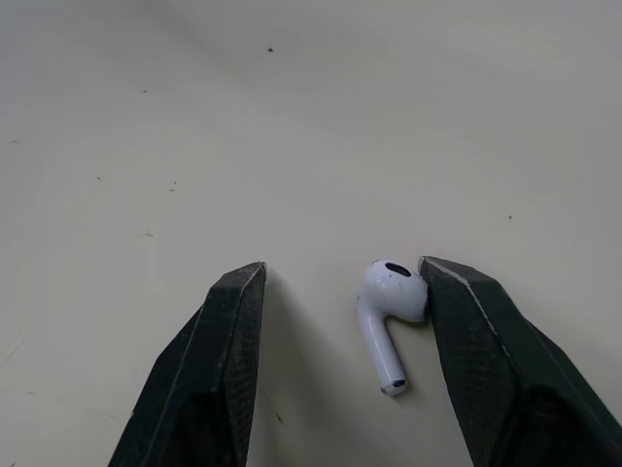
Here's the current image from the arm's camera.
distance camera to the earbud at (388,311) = 9.5 centimeters
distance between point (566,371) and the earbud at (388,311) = 4.1 centimeters
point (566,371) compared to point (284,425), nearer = point (566,371)
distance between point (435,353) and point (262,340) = 4.5 centimeters
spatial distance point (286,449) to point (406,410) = 3.0 centimeters
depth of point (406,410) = 9.0 centimeters
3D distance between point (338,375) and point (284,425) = 1.8 centimeters
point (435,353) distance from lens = 9.5 centimeters
